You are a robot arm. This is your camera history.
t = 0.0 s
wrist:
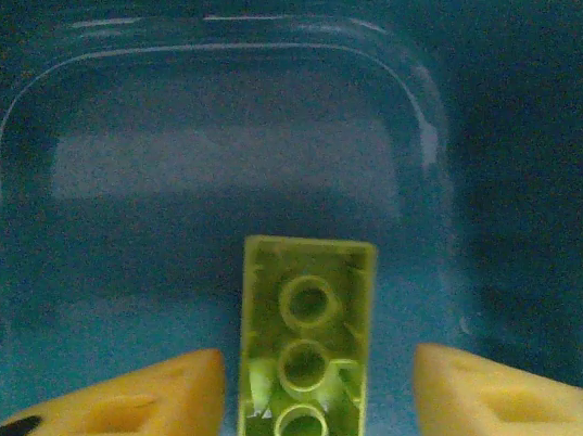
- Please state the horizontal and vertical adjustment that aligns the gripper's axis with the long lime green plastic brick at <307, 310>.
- left: 0.3 cm, then up: 0.3 cm
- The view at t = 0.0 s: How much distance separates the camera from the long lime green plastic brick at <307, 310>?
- 10.6 cm
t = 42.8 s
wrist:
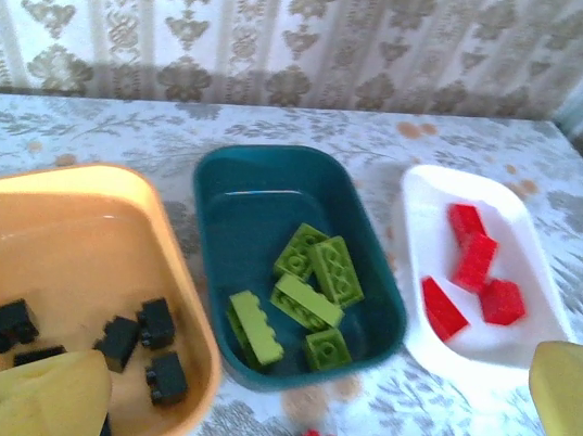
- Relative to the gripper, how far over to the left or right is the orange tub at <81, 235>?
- left: 21.9 cm
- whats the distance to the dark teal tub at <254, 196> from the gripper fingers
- 39.6 cm
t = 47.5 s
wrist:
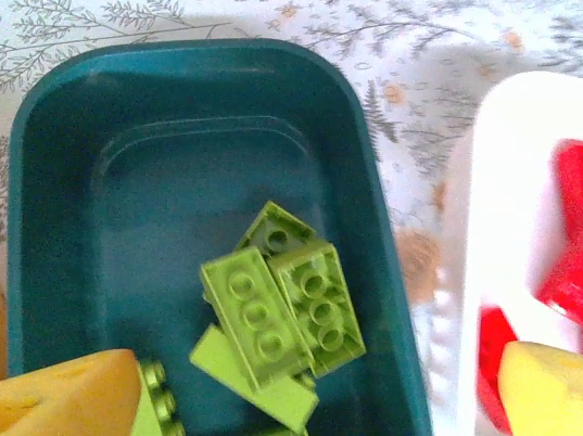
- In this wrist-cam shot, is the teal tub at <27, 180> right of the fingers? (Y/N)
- N
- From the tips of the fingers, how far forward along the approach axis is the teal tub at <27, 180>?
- 10.2 cm
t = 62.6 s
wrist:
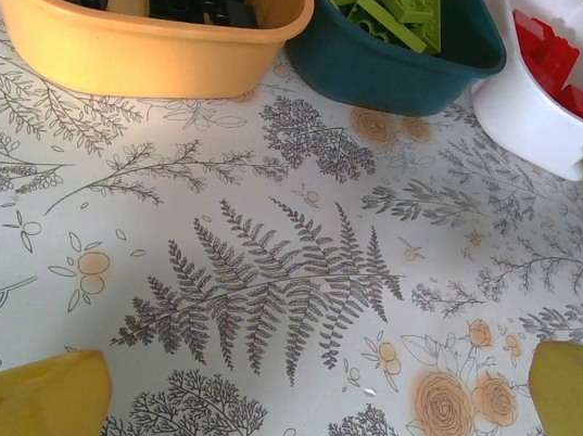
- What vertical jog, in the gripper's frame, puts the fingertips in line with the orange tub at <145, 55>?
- up: 5.2 cm
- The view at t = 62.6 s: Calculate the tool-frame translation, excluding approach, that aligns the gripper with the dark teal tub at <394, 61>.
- right: 5.0 cm, then up: 4.2 cm
